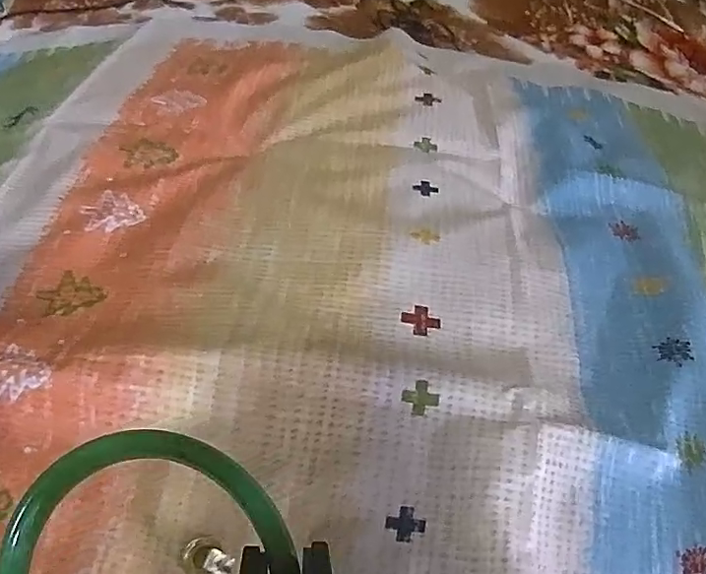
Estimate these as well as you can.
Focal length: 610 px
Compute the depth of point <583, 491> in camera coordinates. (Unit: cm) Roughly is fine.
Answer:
24
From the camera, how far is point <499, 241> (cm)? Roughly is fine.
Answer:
35
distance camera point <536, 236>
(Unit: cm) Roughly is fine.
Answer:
36
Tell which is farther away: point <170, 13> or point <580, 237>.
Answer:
point <170, 13>
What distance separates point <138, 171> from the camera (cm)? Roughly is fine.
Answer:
39
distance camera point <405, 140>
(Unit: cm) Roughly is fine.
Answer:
43
